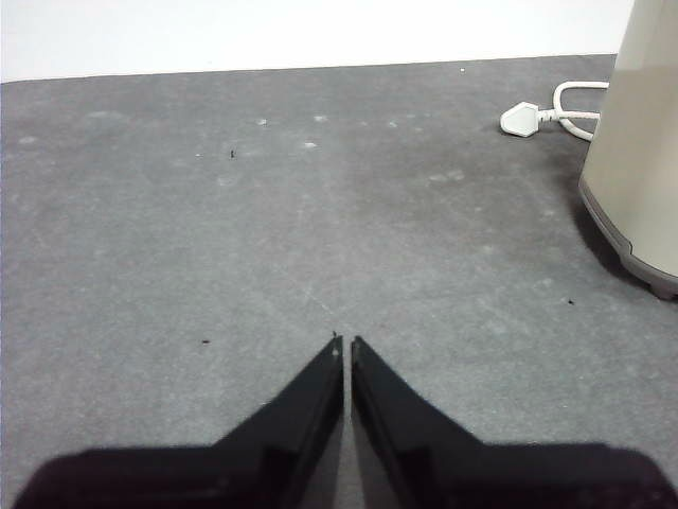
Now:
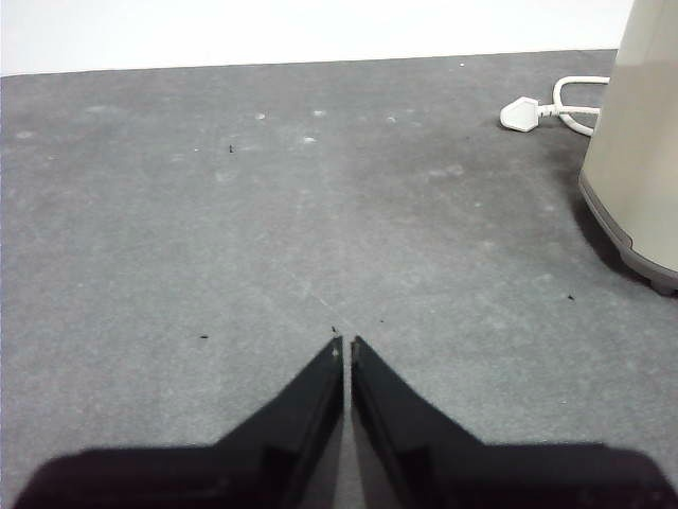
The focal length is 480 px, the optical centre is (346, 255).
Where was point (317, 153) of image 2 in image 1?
[318, 158]
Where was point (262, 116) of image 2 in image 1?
[263, 121]
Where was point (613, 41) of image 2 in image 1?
[614, 46]
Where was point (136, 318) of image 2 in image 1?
[137, 323]
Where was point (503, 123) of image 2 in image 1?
[504, 128]
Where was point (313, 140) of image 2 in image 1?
[314, 145]
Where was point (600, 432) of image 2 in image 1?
[600, 436]
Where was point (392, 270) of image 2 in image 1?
[393, 275]
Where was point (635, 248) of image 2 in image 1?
[634, 253]
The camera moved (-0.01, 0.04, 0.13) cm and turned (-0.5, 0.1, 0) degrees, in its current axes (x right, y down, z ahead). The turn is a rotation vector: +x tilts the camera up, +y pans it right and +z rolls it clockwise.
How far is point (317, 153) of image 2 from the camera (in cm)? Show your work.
In image 1: (318, 158)
Lens distortion: small
With the camera's turn undone = (318, 158) rotated by (0.5, -0.1, 0) degrees = (317, 154)
Shift in y = 154 - 153 = 1 px, too small to triangulate
Estimated depth ≈ 45.6 cm
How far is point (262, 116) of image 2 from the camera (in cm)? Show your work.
In image 1: (263, 121)
Lens distortion: small
With the camera's turn undone = (263, 121) rotated by (0.5, -0.1, 0) degrees = (262, 116)
Shift in x = 262 - 262 = 0 px, too small to triangulate
Estimated depth ≈ 52.8 cm
